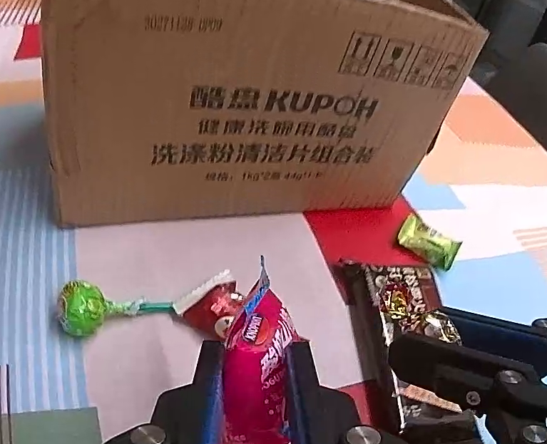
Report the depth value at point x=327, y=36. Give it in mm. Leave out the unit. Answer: 186
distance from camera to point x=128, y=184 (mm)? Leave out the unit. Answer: 218
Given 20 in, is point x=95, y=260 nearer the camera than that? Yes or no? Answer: yes
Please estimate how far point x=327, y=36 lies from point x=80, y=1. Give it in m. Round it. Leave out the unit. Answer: 0.11
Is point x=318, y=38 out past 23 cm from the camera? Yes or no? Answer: no
